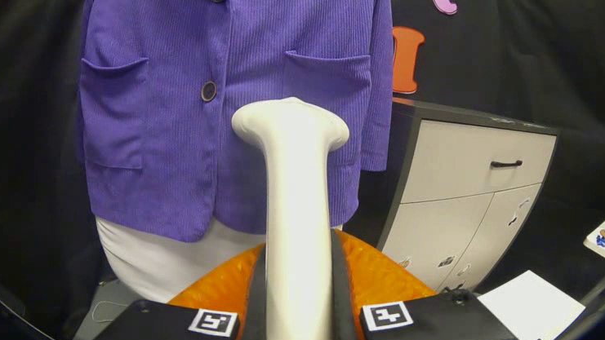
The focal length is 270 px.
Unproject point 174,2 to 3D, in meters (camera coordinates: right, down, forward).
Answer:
(-0.143, -0.204, 0.211)

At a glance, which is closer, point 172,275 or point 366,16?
point 366,16

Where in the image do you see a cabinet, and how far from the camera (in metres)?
(475,190), 0.433 metres

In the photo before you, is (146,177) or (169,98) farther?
(146,177)

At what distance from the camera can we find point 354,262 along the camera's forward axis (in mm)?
118

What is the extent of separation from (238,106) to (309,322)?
0.22m

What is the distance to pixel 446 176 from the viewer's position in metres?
0.39

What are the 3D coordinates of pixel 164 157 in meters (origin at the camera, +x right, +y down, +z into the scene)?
(-0.147, -0.011, 0.260)

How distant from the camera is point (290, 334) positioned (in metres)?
0.09

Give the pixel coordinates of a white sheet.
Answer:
(529, 307)

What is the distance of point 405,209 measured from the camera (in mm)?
400

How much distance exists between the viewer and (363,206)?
0.44 meters

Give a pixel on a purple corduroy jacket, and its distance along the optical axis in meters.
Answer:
(231, 59), 0.232 meters

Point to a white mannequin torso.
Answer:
[157,262]

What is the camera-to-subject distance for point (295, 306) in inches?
3.83

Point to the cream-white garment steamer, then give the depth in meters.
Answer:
[296, 196], 0.140 meters

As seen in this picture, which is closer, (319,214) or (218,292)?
(218,292)

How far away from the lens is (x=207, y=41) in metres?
0.23

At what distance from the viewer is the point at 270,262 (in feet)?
0.39

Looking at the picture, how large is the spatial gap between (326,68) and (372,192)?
246 millimetres

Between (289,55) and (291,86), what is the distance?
0.04m

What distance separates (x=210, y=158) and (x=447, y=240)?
1.651 ft
